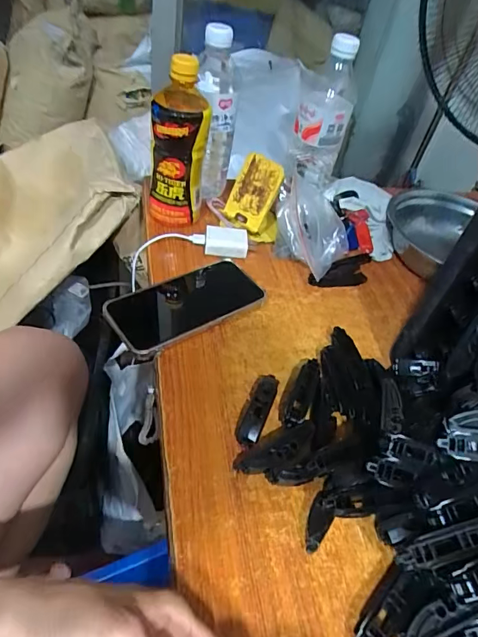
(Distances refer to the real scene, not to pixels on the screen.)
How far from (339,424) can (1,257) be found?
59.4 centimetres

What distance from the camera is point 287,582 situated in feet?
1.004

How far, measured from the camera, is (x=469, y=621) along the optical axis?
0.905 ft

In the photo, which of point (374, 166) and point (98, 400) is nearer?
point (98, 400)

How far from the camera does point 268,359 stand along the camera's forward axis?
0.449 metres

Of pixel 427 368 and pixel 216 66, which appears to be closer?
pixel 427 368

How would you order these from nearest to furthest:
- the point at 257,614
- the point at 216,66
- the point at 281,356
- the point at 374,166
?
the point at 257,614, the point at 281,356, the point at 216,66, the point at 374,166

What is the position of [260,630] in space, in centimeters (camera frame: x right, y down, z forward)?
(1.4, 20.4, 28.3)

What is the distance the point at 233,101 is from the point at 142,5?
1.311 metres

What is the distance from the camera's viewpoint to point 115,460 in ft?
2.239

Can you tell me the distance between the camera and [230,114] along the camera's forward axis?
1.806 ft

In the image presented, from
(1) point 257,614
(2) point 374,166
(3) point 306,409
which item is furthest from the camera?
(2) point 374,166

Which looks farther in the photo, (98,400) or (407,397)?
(98,400)

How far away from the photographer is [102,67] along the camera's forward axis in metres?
1.184

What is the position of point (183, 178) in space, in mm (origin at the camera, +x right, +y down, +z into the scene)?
(-67, -170, 526)

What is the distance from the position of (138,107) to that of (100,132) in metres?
0.579

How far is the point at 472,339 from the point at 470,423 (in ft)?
0.245

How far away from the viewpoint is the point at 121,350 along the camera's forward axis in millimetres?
693

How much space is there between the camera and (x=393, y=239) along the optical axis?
2.000 feet

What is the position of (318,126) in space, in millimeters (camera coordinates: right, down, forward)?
(103, -247, 558)

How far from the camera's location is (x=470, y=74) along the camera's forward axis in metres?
1.010

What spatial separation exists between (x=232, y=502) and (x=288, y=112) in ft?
3.281

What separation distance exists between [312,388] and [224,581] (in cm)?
17.9
